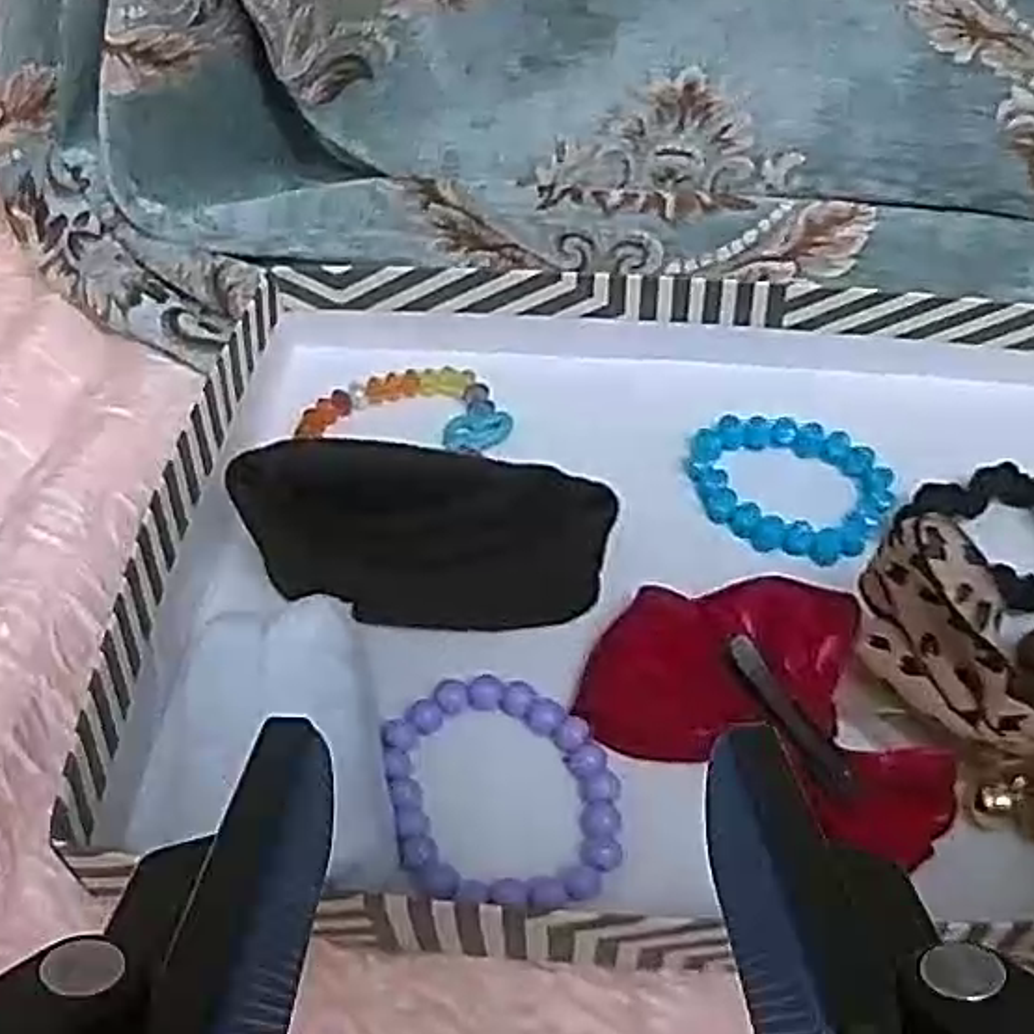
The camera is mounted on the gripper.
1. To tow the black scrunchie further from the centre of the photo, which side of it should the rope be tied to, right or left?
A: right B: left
A
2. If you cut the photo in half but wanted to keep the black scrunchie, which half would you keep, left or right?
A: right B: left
A
